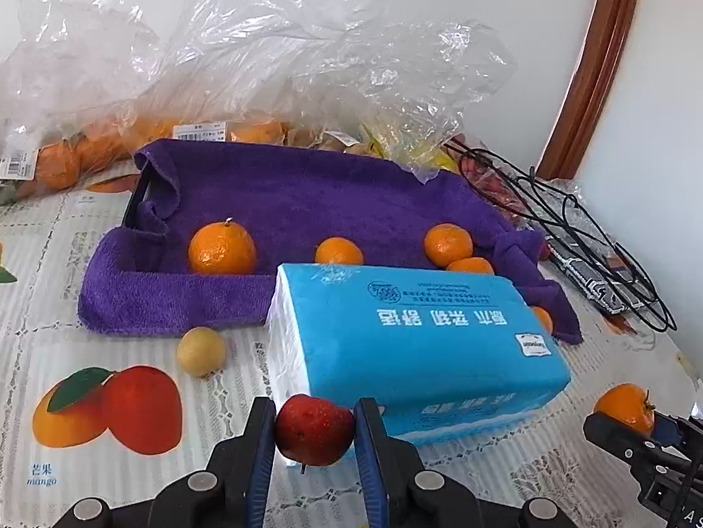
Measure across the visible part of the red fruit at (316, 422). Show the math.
Real size ≈ 2.1 cm
Opposite edges: (300, 463), (326, 399)
Size in the image = √((326 - 300)² + (463 - 399)²) = 69 px
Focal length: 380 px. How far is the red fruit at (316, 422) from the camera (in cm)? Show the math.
Distance from the camera = focal length · real size / size in the image = 380 · 2.1 / 69 = 11.6 cm
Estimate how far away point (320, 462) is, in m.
0.112
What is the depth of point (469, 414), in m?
0.168
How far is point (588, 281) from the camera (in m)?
0.350
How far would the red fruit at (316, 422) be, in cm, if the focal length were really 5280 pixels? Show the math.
Distance from the camera = focal length · real size / size in the image = 5280 · 2.1 / 69 = 160.7 cm
